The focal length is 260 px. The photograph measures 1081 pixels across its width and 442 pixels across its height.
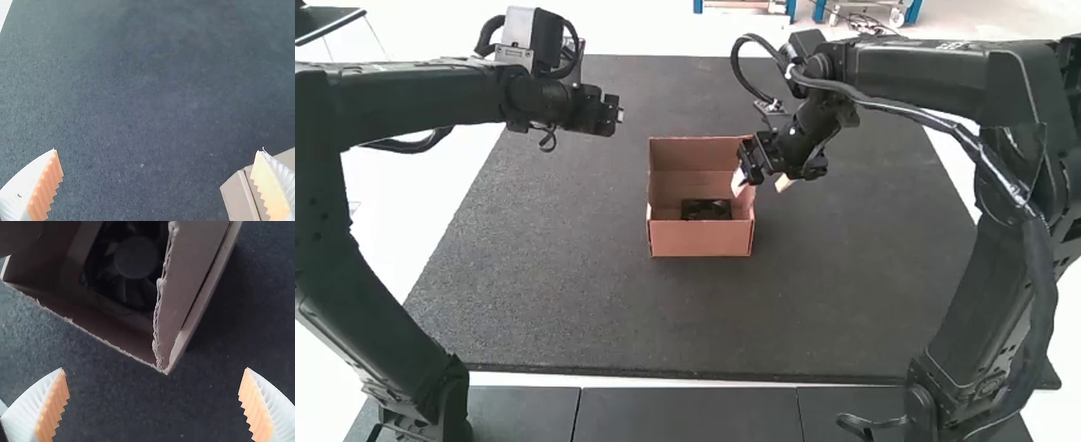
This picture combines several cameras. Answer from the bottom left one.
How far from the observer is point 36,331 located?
0.948ft

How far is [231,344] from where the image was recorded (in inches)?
9.30

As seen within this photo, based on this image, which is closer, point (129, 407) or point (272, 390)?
point (272, 390)

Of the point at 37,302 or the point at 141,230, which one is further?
the point at 141,230

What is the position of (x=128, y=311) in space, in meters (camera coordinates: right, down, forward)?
(-0.023, -0.025, 0.253)

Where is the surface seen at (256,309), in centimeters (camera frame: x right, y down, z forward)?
(10.2, -2.7, 22.7)

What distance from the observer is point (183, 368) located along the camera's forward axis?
25.0 cm

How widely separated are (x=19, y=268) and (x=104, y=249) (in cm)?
8.6

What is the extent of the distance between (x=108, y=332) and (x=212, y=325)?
0.339 feet

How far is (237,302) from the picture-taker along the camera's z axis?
231 millimetres

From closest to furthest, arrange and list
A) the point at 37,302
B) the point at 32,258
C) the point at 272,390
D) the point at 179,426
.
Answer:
the point at 272,390, the point at 37,302, the point at 32,258, the point at 179,426

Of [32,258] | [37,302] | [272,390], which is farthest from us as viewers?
[32,258]

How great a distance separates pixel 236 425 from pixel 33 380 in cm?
25.5

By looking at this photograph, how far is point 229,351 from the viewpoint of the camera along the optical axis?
0.237 meters

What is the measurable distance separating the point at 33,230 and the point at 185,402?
23.0 centimetres

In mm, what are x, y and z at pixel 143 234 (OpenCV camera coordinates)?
(-7, -97, 223)

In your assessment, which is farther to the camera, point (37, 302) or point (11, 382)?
point (11, 382)

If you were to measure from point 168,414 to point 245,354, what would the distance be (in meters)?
0.101

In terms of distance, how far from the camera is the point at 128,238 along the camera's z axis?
0.712ft

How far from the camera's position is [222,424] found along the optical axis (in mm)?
245

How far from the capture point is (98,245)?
8.74 inches

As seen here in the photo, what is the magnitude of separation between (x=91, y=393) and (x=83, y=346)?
0.055 meters

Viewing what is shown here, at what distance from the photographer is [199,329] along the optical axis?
0.795 feet
